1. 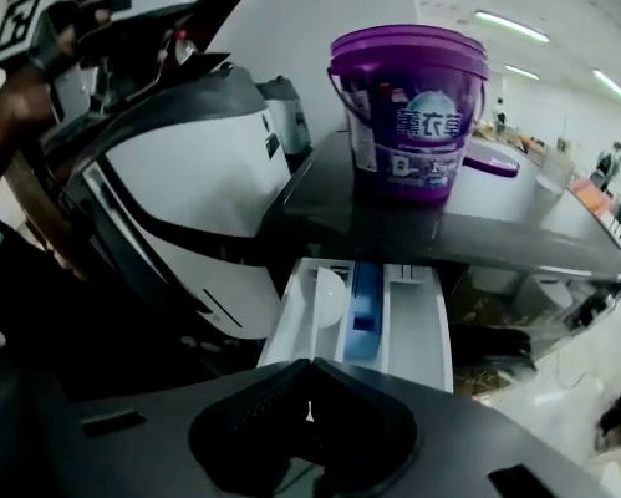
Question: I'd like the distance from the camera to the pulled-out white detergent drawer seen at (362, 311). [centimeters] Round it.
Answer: 17 centimeters

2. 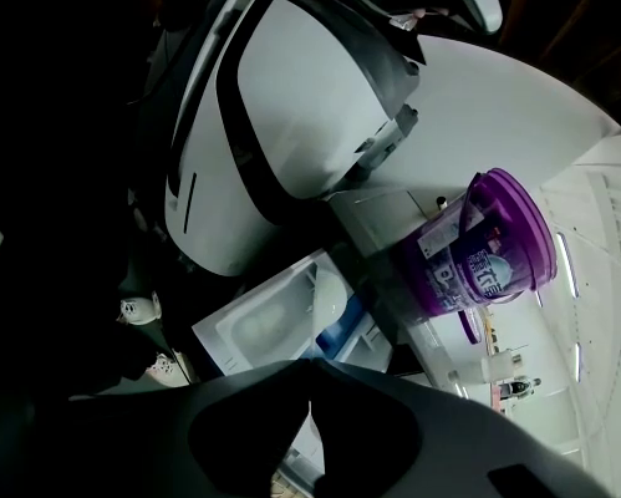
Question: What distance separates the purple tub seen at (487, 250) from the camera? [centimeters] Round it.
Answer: 16 centimeters

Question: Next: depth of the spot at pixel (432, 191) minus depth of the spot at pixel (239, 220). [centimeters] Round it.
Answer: 74 centimeters

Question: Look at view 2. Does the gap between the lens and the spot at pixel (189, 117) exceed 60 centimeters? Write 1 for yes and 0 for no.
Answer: 0

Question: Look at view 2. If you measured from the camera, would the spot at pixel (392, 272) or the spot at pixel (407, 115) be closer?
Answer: The spot at pixel (392, 272)

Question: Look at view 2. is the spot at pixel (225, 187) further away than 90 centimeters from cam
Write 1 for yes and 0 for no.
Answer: 0

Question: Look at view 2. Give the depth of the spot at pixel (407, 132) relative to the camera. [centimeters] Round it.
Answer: 94 centimeters

